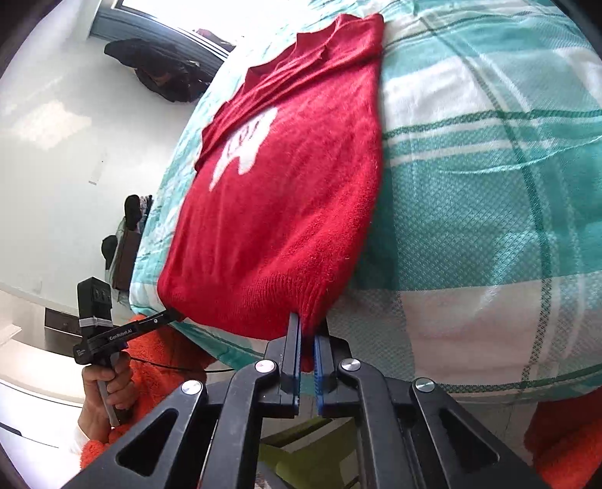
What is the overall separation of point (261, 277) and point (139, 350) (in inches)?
14.60

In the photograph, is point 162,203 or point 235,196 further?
point 162,203

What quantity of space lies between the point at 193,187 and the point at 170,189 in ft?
1.178

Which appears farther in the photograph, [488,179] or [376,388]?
[488,179]

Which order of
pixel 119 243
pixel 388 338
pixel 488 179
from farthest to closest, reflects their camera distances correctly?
pixel 119 243 > pixel 388 338 > pixel 488 179

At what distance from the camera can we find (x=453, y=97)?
0.109m

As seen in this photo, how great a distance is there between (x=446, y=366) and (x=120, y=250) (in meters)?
1.781

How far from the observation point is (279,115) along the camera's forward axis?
24.4 cm

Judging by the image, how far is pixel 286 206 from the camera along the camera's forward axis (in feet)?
0.565

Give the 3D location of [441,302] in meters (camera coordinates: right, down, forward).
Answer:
(0.067, 0.027, 0.097)

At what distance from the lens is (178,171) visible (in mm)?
610

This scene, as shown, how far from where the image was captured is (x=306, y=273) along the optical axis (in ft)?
0.403

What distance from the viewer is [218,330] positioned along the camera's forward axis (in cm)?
27.2

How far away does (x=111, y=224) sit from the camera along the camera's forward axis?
1.502 metres

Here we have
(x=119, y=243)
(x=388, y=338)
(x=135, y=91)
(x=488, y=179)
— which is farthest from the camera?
(x=135, y=91)

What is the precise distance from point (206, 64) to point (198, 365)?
2874mm

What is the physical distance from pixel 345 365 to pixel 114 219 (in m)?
2.153

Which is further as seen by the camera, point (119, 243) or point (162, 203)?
point (119, 243)

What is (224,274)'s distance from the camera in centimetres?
20.6

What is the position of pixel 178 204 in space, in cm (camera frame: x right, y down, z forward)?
(-25.7, -8.5, 44.7)

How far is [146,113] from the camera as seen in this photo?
5.918 feet

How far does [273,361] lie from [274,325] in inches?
2.68

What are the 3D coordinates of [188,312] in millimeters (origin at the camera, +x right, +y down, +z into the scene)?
(-137, 81, 256)
